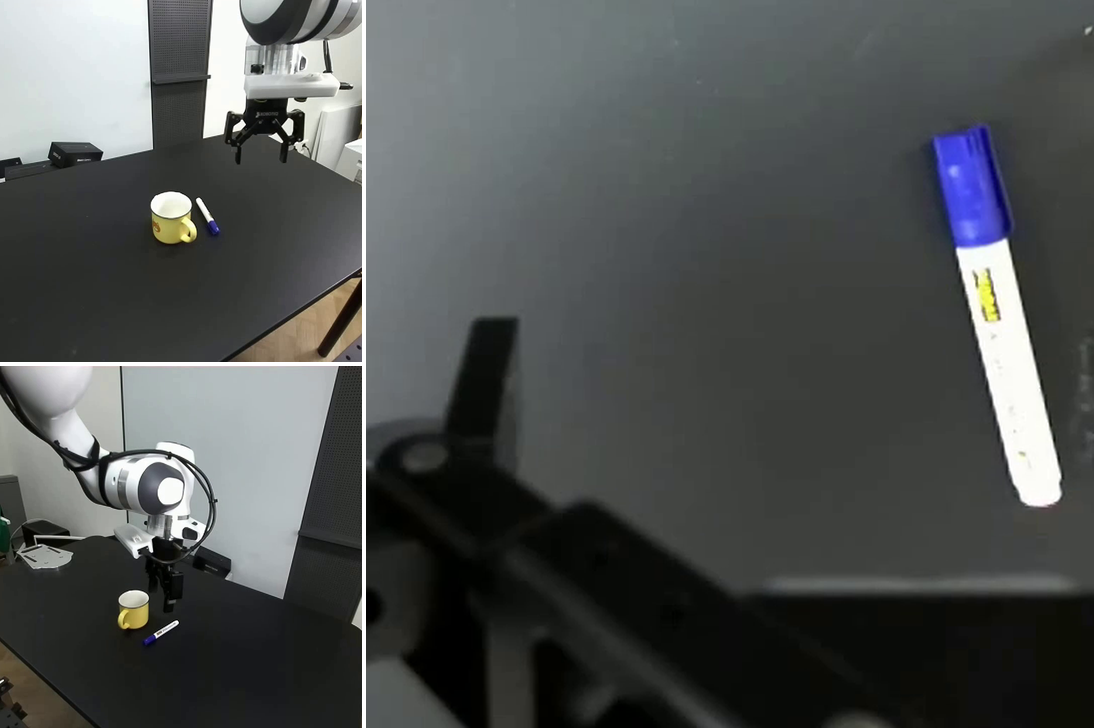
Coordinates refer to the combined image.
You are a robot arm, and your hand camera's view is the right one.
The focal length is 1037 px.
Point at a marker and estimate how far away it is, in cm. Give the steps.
Location: (1001, 322)
Endpoints: (957, 133), (1042, 506)
Size in pixels = √((1042 - 957)² + (506 - 133)²) = 383 px
Real size ≈ 13.2 cm
Depth = focal length × real size / size in pixels = 1037 × 13.2 / 383 = 35.7 cm
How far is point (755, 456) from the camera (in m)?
0.368
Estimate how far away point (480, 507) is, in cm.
10.5
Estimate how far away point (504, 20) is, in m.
0.339
